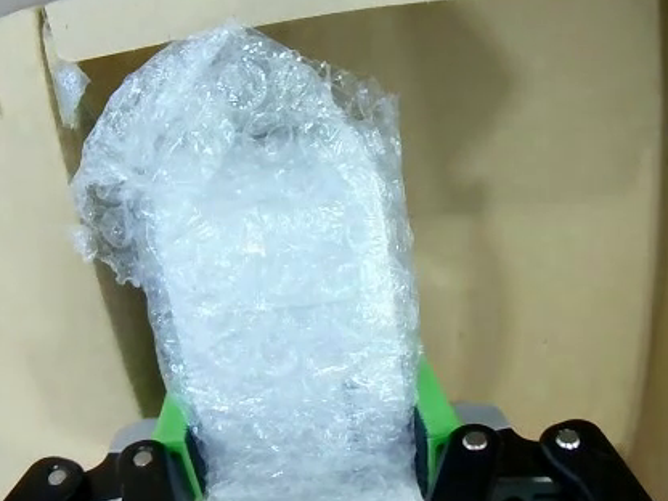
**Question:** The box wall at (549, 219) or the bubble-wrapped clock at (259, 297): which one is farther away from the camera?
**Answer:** the box wall

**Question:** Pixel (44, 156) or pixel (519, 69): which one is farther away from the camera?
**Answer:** pixel (519, 69)

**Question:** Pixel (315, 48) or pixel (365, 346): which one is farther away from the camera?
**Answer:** pixel (315, 48)

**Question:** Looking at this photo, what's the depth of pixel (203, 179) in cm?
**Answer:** 10.3 centimetres

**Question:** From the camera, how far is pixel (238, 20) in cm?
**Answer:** 10.1 centimetres

